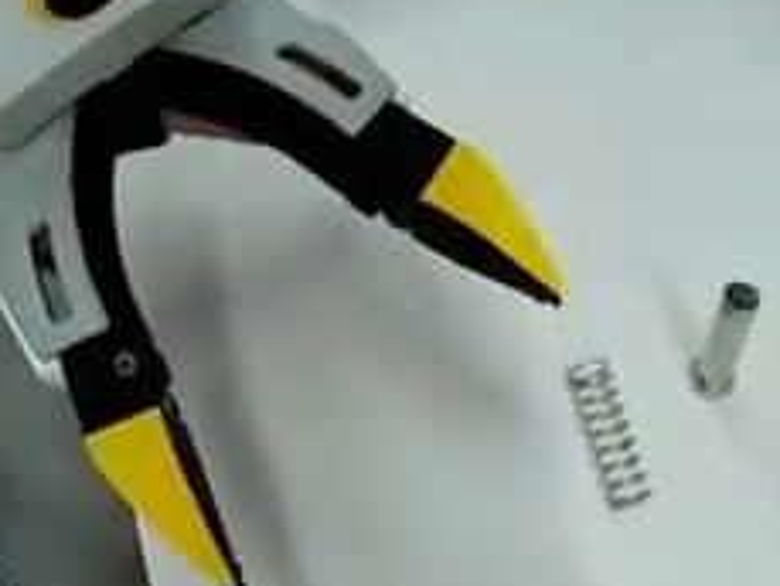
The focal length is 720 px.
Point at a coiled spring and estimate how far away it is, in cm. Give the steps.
Position in the image: (607, 427)
Edge pixels: (586, 363), (633, 505)
Span in the image = √((633 − 586)² + (505 − 363)²) = 150 px
True span ≈ 5.2 cm
Distance from the camera = focal length × true span ÷ span in the image = 720 × 5.2 ÷ 150 = 25.0 cm
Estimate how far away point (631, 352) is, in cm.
25.9
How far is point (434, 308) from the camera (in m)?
0.275
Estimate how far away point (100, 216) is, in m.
0.165
